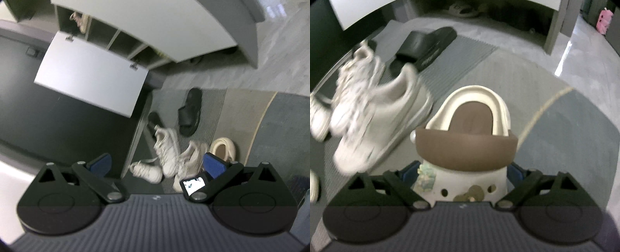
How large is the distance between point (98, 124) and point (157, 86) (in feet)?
1.89

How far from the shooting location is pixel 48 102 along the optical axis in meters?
0.90

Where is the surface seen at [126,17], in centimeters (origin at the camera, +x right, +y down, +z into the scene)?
(-12.5, -42.4, 47.2)

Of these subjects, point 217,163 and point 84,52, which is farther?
point 84,52

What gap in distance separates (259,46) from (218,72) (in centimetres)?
28.5

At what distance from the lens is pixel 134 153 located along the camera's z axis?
3.997ft

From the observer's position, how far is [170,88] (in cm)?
104.8

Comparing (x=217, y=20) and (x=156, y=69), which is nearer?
(x=217, y=20)

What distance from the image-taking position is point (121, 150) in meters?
1.27

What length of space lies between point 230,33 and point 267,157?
0.47 meters

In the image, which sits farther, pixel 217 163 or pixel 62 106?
pixel 62 106

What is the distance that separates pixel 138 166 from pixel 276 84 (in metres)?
0.89

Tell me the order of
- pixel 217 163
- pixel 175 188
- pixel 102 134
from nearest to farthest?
pixel 217 163 → pixel 175 188 → pixel 102 134

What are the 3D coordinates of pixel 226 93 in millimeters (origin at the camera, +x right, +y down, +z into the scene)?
(334, -132, 635)

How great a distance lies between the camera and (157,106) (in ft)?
3.66

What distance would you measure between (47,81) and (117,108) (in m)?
0.55

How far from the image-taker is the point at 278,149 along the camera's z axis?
1.203 ft

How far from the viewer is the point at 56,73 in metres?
0.74

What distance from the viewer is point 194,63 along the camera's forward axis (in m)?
0.88

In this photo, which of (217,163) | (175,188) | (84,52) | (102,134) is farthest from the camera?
(102,134)

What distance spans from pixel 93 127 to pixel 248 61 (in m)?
1.17

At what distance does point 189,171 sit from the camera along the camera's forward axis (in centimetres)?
59.2

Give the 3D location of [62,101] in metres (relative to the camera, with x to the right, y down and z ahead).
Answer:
(-0.752, -0.156, 0.969)
